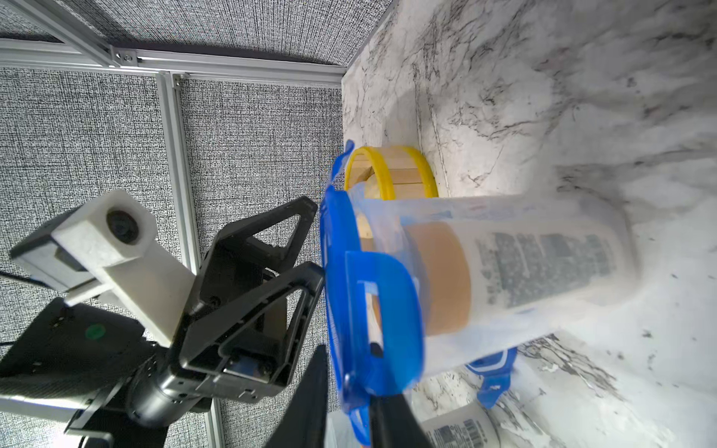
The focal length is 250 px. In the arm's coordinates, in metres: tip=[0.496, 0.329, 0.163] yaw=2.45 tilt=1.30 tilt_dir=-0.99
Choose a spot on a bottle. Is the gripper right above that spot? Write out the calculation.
Bottle: pixel (543, 271)
Going straight down, the gripper lands at: (573, 314)
Gap right in the picture ~ 0.007 m, ignoring height (the point only appears left of the landing spot because of the viewpoint)
Gap up in the picture ~ 0.026 m
Picture right, in the arm's axes = (cos(yaw), sin(yaw)) = (cos(2.45), sin(2.45)) = (-0.770, 0.638)
Picture up, in the arm's axes = (-sin(yaw), cos(yaw)) = (-0.638, -0.770)
Move = gap right * picture right + gap up * picture up = 0.007 * (-0.770, 0.638) + 0.026 * (-0.638, -0.770) = (-0.022, -0.016) m
New position = tip + move = (0.496, 0.329) + (-0.022, -0.016) = (0.474, 0.313) m
Length of the move = sqrt((-0.022)**2 + (-0.016)**2) = 0.027 m
Lined up (within 0.02 m)? 0.027 >= 0.02, so no
